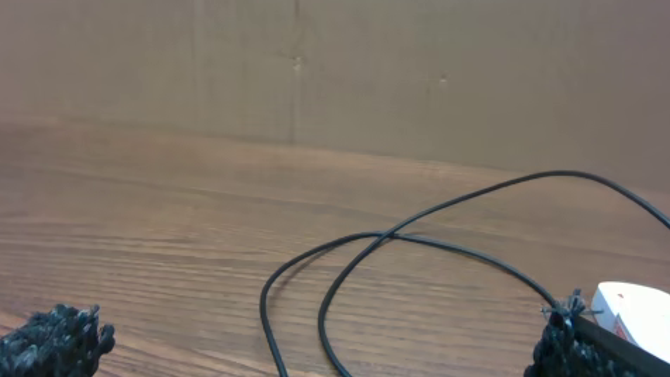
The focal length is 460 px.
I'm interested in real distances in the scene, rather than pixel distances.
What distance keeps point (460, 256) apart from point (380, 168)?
0.638 feet

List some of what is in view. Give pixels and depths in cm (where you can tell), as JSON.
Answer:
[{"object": "cable", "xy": [341, 279]}, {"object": "brown wall", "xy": [299, 26], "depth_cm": 58.2}]

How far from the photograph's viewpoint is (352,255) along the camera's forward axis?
430 mm

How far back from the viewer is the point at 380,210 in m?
0.504

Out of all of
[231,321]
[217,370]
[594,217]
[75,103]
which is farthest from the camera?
[75,103]

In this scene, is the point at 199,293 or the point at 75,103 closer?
the point at 199,293

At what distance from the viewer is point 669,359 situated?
0.276m

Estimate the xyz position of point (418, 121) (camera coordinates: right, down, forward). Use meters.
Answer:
(0.111, -0.090, 0.609)

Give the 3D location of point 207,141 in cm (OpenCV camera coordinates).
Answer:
(-18.3, -6.8, 64.7)

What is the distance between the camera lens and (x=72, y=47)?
25.60 inches

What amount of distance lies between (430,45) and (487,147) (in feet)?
0.507

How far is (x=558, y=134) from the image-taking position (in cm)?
58.4

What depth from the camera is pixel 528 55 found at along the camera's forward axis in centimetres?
55.0

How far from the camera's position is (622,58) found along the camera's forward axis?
533 millimetres

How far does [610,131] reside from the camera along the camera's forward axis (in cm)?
57.2

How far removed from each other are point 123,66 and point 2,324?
0.428 metres

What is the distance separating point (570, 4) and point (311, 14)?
0.306m
